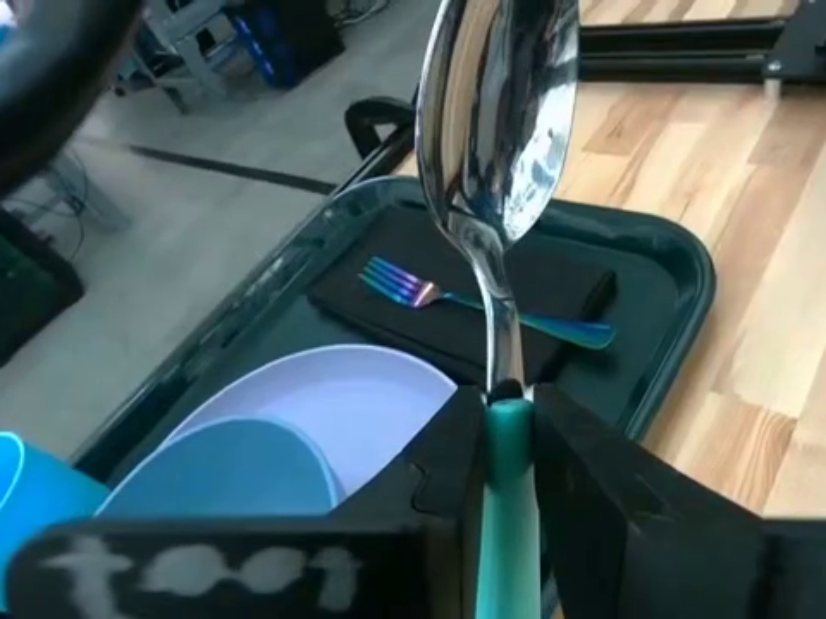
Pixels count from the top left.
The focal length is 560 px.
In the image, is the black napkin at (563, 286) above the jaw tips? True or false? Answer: True.
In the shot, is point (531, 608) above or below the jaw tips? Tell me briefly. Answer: Point (531, 608) appears below the jaw tips in the shot.
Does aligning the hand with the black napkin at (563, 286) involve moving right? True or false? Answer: true
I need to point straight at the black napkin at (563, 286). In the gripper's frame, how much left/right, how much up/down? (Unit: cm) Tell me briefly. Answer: The gripper should go 5.6 centimetres right and 5.2 centimetres down.
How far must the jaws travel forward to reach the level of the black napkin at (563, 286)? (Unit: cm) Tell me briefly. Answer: About 25.5 centimetres.
